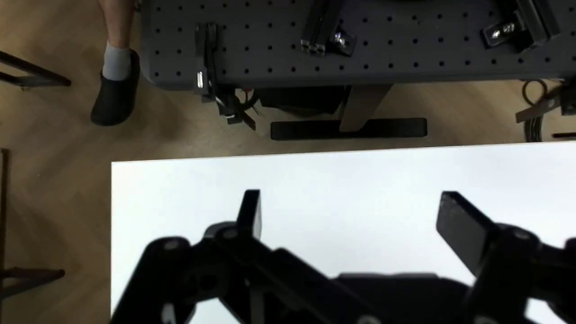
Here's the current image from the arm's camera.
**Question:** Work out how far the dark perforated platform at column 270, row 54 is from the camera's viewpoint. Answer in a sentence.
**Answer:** It's roughly 0.422 meters from the lens.

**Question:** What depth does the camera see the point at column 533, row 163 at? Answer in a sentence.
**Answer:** I'd estimate 0.552 meters.

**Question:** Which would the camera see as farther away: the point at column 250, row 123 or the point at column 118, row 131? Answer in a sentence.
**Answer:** The point at column 118, row 131 is farther.

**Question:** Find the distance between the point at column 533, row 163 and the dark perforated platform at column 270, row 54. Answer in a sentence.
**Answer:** They're about 0.472 meters apart.

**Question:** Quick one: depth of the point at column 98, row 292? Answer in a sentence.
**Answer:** I'd say 1.356 meters.

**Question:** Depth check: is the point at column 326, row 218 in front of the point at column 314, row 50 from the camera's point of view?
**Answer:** no

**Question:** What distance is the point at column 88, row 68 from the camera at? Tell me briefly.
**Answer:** Close to 1.428 meters.

